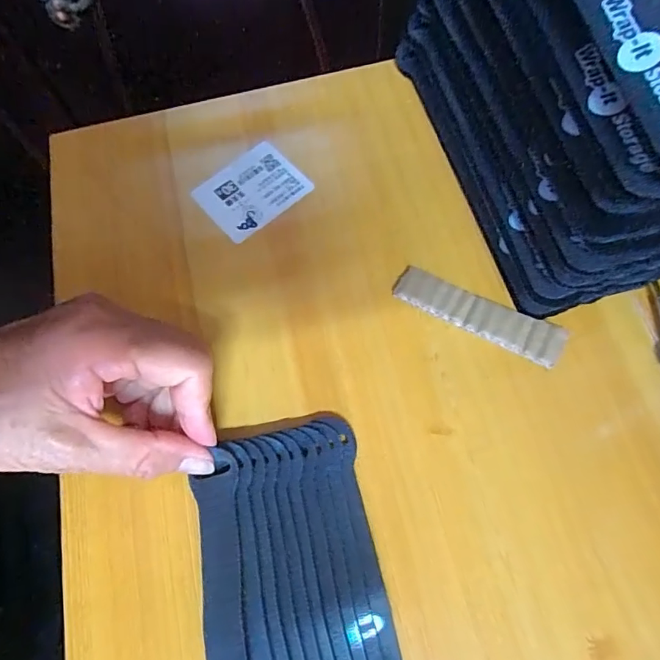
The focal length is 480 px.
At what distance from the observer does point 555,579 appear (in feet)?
0.668

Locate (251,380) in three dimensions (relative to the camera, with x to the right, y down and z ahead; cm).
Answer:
(-3.9, 2.5, 24.2)

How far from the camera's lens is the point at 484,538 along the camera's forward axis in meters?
0.210

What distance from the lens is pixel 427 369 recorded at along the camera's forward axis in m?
0.242

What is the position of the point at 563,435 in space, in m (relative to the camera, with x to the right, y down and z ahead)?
(0.109, 0.049, 0.224)

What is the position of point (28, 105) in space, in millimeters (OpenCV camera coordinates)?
(-260, -194, 415)

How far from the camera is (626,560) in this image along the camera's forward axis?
20.3 cm

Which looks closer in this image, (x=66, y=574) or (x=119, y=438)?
(x=119, y=438)

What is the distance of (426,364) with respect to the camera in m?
0.243

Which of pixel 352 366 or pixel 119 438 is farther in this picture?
pixel 352 366

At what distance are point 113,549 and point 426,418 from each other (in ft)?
0.515

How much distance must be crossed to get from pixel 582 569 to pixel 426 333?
0.405 ft

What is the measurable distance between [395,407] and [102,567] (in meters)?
0.152

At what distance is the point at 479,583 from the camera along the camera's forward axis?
0.670ft

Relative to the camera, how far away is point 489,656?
195 mm

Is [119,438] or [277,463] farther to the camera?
[277,463]

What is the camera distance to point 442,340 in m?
0.247

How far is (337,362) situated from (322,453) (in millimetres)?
47

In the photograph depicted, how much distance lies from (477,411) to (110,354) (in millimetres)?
164

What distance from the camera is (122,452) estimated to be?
0.191 meters

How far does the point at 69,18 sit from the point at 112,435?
34.9 centimetres
